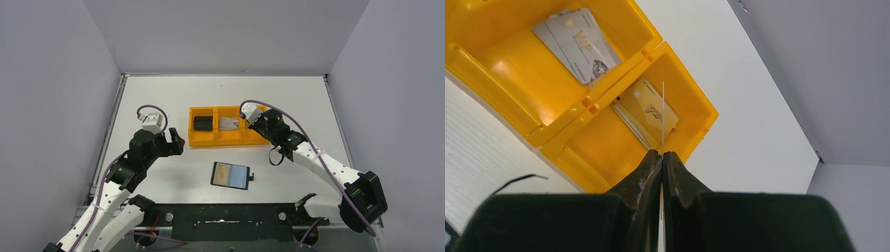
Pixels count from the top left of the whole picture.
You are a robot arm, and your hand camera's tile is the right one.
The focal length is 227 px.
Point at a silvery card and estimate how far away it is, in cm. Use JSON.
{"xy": [576, 44], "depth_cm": 28.1}
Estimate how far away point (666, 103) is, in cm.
34.0
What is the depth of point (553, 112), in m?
0.265
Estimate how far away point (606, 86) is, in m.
0.226
